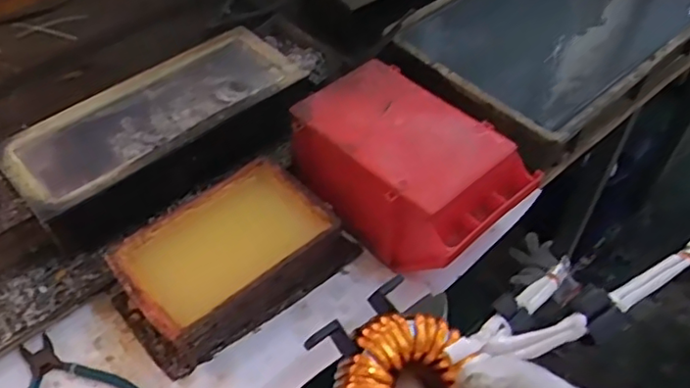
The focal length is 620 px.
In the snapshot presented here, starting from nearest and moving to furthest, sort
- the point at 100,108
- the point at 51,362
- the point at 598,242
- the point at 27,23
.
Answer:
the point at 51,362
the point at 100,108
the point at 27,23
the point at 598,242

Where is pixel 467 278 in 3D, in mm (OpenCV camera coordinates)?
(307, 213, 1553)

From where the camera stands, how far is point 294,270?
606 mm

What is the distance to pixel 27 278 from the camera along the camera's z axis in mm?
654

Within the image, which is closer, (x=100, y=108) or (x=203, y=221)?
(x=203, y=221)

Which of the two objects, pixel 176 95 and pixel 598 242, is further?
pixel 598 242

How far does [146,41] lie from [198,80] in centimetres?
21.8

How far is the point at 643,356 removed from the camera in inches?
61.32

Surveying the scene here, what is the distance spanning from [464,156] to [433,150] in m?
0.031

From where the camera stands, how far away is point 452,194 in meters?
0.580

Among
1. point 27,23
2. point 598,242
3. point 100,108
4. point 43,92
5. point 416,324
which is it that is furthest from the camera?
point 598,242

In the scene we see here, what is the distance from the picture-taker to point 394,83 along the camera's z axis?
67.0cm

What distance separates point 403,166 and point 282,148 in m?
0.225

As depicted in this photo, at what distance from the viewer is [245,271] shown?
590 mm

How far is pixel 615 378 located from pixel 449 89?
108.8 cm

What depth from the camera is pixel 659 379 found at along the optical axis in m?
1.597

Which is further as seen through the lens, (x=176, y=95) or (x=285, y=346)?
(x=176, y=95)

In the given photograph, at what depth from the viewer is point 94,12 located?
100.1cm

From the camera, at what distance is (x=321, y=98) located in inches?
26.40

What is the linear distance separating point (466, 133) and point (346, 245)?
0.173m

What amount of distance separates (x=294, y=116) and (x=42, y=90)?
426 millimetres

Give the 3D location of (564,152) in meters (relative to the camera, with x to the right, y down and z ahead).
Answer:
(0.275, -0.052, 0.776)

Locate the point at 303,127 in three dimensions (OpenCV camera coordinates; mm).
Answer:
(-44, -70, 655)
